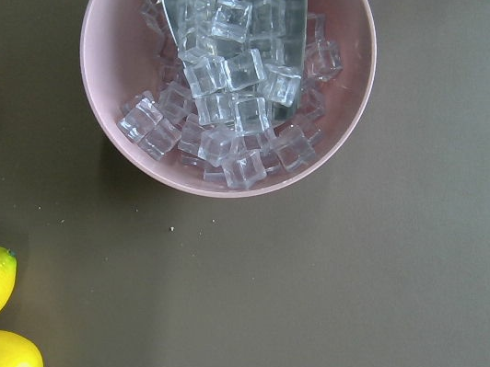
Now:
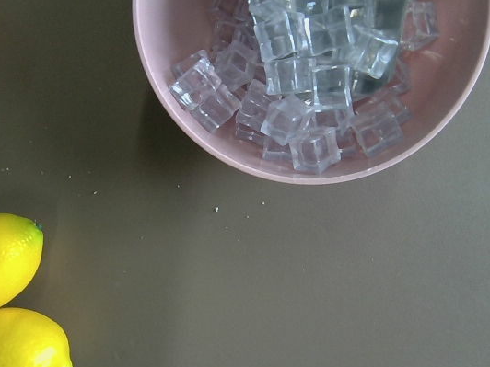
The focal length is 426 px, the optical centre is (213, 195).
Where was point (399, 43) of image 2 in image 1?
[305, 76]
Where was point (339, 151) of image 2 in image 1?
[265, 169]
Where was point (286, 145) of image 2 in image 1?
[219, 167]
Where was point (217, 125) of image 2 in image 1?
[162, 153]
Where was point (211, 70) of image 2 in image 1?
[153, 107]
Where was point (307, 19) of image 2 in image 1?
[226, 61]
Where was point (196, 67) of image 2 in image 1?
[138, 106]
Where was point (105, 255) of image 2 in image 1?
[74, 277]
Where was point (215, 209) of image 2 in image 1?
[171, 229]
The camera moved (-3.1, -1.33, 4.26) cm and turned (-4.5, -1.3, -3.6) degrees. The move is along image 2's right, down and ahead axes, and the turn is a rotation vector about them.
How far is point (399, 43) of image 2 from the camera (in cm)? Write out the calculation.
In image 1: (305, 76)
Lens distortion: small
Corrected for the turn = (305, 76) rotated by (4.5, 1.3, 3.6) degrees = (326, 45)
Parallax in x = 326 − 399 = -73 px
Pixels from centre = 326 − 213 = 113 px
Depth = (focal length × move right − pixels from centre × move ahead) ÷ parallax = (426 × (-3.1) − 113 × 4.26) ÷ (-73) = (-1320.6 − 481.38) ÷ (-73) = -1801.98 ÷ (-73) = 24.7 cm
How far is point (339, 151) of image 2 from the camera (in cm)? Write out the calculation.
In image 1: (265, 169)
Lens distortion: small
Corrected for the turn = (265, 169) rotated by (4.5, 1.3, 3.6) degrees = (278, 139)
Parallax in x = 278 − 339 = -61 px
Pixels from centre = 278 − 213 = 65 px
Depth = (focal length × move right − pixels from centre × move ahead) ÷ parallax = (426 × (-3.1) − 65 × 4.26) ÷ (-61) = (-1320.6 − 276.9) ÷ (-61) = -1597.5 ÷ (-61) = 26.2 cm
